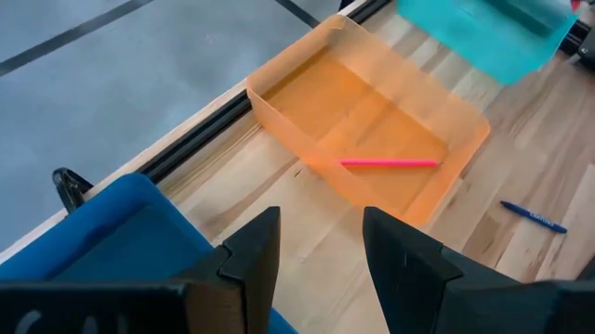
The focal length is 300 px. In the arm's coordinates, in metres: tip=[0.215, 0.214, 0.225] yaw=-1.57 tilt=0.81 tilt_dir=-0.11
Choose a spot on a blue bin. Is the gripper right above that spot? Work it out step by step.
Blue bin: pixel (130, 231)
Where the gripper would land: (283, 285)
Offset right in the picture ≈ -0.169 m
Offset up in the picture ≈ 0.052 m
Picture right, in the arm's axes = (cos(yaw), sin(yaw)) = (cos(-1.57), sin(-1.57)) = (0.001, -1.000)
Picture up, in the arm's axes = (-sin(yaw), cos(yaw)) = (1.000, 0.001)
Move = offset right × picture right + offset up × picture up = -0.169 × (0.001, -1.000) + 0.052 × (1.000, 0.001) = (0.052, 0.169) m
New position = tip + move = (0.215, 0.214) + (0.052, 0.169) = (0.267, 0.383) m
Distance to move = √(0.052² + 0.169²) = 0.177 m
Lined up (within 0.02 m)? 0.177 ≥ 0.02, so no
